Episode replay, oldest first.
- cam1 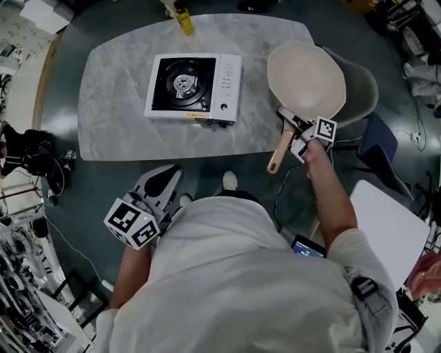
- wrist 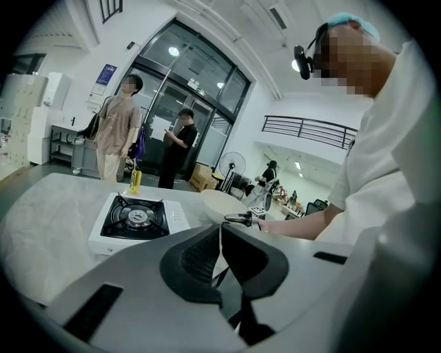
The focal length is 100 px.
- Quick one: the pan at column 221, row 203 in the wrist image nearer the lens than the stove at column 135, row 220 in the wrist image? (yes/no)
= no
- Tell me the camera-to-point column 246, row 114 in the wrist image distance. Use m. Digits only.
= 3.41
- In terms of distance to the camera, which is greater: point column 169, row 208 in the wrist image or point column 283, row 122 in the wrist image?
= point column 283, row 122 in the wrist image
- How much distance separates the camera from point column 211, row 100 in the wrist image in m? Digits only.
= 2.71
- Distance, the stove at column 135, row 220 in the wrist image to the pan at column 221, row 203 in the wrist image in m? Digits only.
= 0.52
